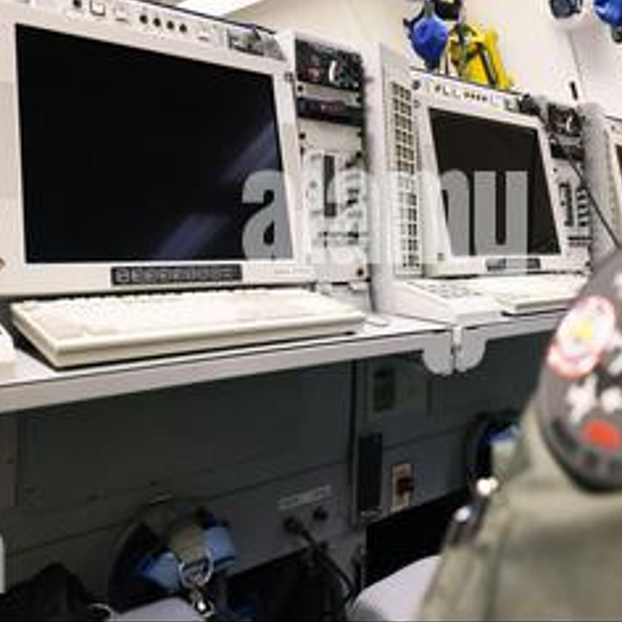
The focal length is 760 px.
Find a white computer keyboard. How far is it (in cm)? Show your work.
Position in the image: (177, 322)
Opposite edges: (19, 330), (362, 312)
Apparent size = √((362 − 19)² + (330 − 312)²) = 343 px
Physical size ≈ 38.9 cm
Depth = focal length × physical size / apparent size = 760 × 38.9 / 343 = 86.2 cm
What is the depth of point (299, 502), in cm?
136.4
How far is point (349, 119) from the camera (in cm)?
135.3
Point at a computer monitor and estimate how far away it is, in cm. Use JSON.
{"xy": [130, 159], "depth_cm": 103.2}
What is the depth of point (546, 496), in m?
0.386
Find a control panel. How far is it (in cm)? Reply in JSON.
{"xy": [117, 9], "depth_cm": 110.2}
